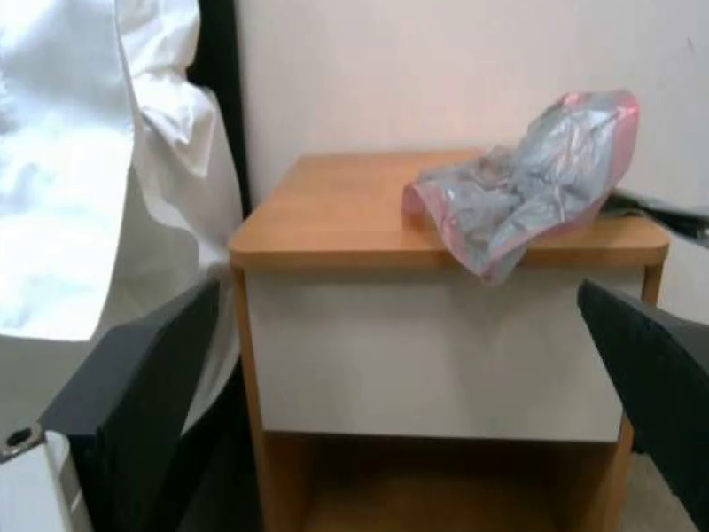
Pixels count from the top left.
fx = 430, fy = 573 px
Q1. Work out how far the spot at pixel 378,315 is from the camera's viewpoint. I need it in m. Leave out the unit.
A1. 0.399

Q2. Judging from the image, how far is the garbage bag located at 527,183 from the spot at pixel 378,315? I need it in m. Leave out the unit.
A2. 0.157

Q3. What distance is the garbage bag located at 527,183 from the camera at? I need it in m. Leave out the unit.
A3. 0.375

